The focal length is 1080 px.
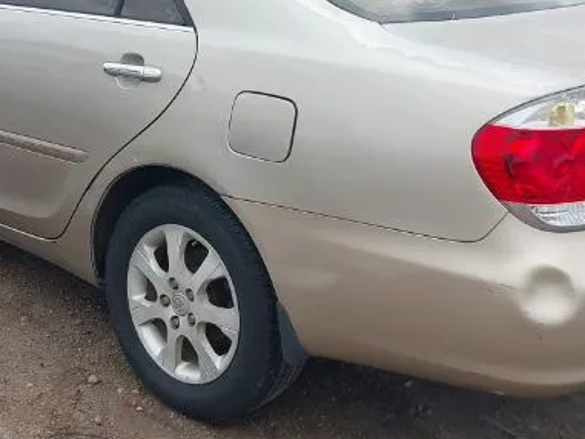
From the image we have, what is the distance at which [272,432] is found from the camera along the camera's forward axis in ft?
10.9

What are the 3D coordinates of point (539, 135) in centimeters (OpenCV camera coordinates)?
(58, -20, 255)

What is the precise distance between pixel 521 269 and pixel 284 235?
0.63 m

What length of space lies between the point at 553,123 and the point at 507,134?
0.11 metres

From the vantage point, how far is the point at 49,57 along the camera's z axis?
340 cm

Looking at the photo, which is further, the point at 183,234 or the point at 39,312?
the point at 39,312

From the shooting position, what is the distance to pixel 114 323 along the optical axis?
347cm

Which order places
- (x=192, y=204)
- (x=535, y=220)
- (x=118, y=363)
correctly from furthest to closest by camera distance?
(x=118, y=363)
(x=192, y=204)
(x=535, y=220)

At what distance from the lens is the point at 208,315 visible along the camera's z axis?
3143mm

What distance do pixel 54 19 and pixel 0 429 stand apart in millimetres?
1284

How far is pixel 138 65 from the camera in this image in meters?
3.15

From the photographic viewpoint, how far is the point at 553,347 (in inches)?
103

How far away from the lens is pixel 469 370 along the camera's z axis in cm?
272

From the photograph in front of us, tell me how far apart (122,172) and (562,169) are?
4.29ft

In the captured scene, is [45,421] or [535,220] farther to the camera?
[45,421]

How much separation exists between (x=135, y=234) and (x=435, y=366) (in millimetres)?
1010

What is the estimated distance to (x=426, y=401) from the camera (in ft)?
11.7

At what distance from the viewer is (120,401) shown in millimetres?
3427

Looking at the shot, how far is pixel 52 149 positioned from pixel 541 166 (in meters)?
1.59

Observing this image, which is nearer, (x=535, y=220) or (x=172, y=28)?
(x=535, y=220)

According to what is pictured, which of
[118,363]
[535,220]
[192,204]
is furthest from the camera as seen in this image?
[118,363]

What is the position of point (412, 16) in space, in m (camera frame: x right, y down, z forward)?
(0.33, -0.57, 3.00)

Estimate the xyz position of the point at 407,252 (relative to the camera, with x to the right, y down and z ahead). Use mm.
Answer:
(280, 78, 2688)
